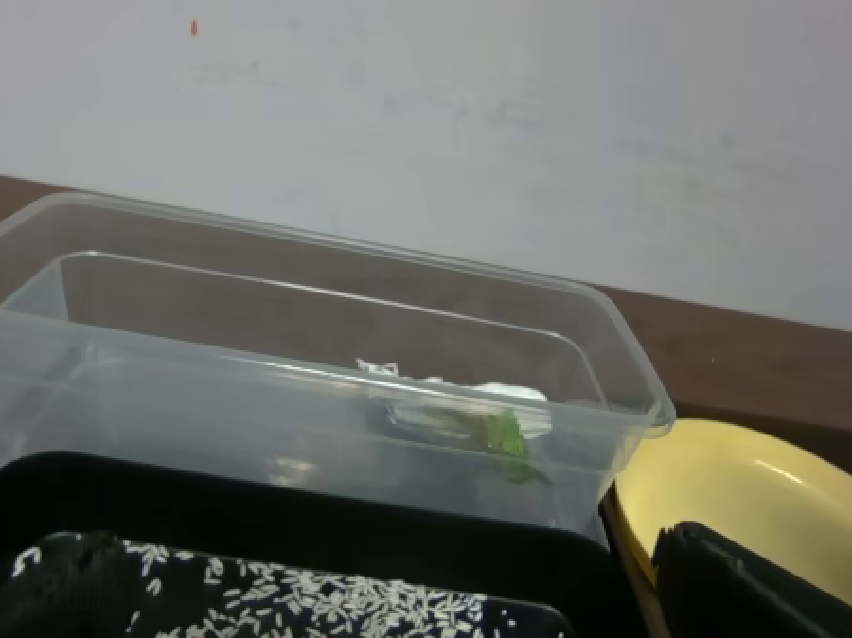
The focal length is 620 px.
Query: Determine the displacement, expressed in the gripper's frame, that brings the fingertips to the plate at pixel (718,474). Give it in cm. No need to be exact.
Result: right 21, down 17, forward 24
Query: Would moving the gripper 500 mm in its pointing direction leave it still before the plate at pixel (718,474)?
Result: no
